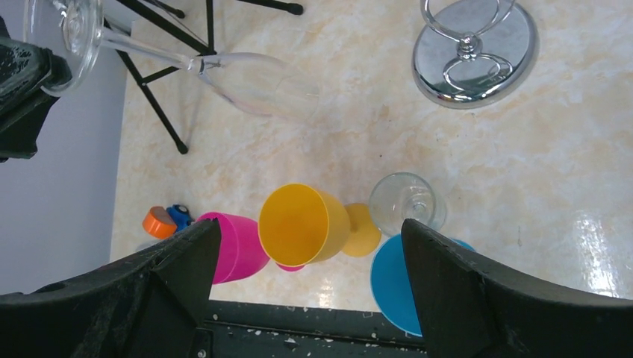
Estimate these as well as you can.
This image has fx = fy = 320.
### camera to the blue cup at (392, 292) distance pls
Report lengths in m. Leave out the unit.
0.271

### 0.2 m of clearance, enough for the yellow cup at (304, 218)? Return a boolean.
true

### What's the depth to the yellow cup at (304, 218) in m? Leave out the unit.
0.351

